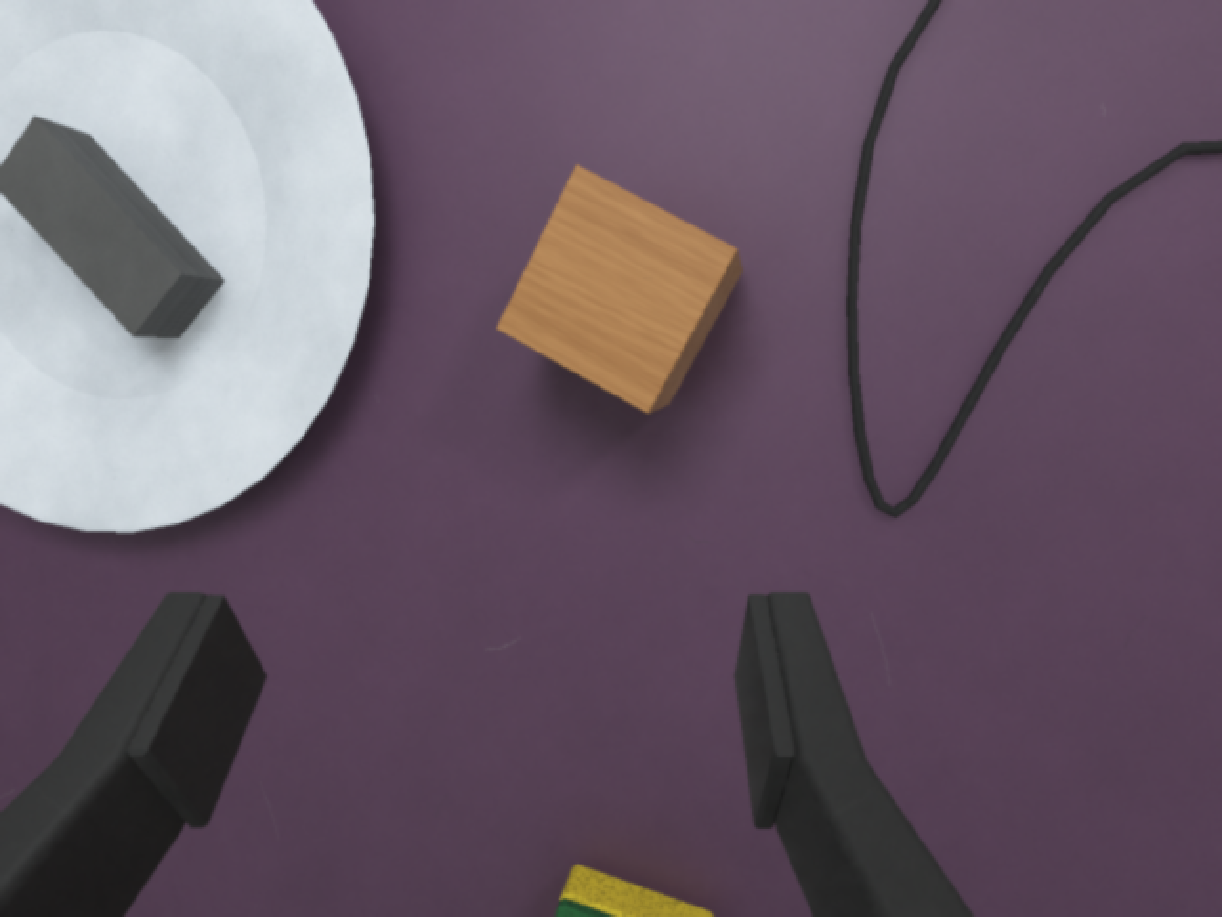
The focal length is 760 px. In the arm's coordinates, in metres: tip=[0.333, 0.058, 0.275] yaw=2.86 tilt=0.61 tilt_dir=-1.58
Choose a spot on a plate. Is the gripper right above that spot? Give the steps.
Plate: pixel (241, 193)
Where the gripper would land, going straight down: (661, 465)
Offset right in the picture ≈ -0.165 m
Offset up in the picture ≈ 0.102 m
Picture right, in the arm's axes = (cos(yaw), sin(yaw)) = (cos(2.86), sin(2.86)) = (-0.961, 0.278)
Picture up, in the arm's axes = (-sin(yaw), cos(yaw)) = (-0.278, -0.961)
Move = offset right · picture right + offset up · picture up = -0.165 · (-0.961, 0.278) + 0.102 · (-0.278, -0.961) = (0.130, -0.144) m
New position = tip + move = (0.333, 0.058) + (0.130, -0.144) = (0.463, -0.086) m
Distance to move = √(0.130² + (-0.144)²) = 0.194 m
Lined up (within 0.02 m)? 0.194 ≥ 0.02, so no
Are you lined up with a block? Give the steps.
Block: pixel (621, 291)
Where the gripper would land, going straight down: (661, 465)
Offset right in the picture ≈ -0.005 m
Offset up in the picture ≈ 0.058 m
Picture right, in the arm's axes = (cos(yaw), sin(yaw)) = (cos(2.86), sin(2.86)) = (-0.961, 0.278)
Picture up, in the arm's axes = (-sin(yaw), cos(yaw)) = (-0.278, -0.961)
Move = offset right · picture right + offset up · picture up = -0.005 · (-0.961, 0.278) + 0.058 · (-0.278, -0.961) = (-0.011, -0.057) m
New position = tip + move = (0.333, 0.058) + (-0.011, -0.057) = (0.322, 0.001) m
Distance to move = √((-0.011)² + (-0.057)²) = 0.058 m
Lined up (within 0.02 m)? 0.058 ≥ 0.02, so no
